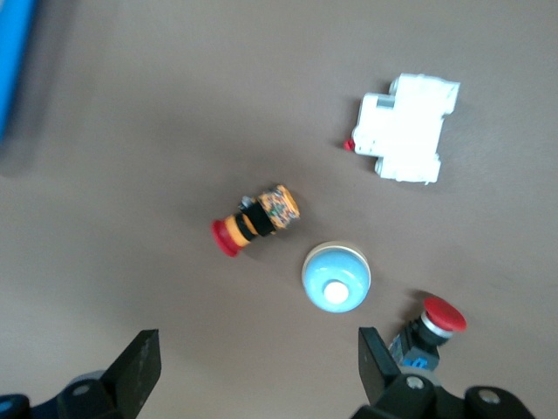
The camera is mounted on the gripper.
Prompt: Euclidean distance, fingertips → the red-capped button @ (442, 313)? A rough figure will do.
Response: 20 centimetres.

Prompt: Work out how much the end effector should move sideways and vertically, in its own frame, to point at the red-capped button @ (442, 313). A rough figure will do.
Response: 15 centimetres right, then 4 centimetres down.

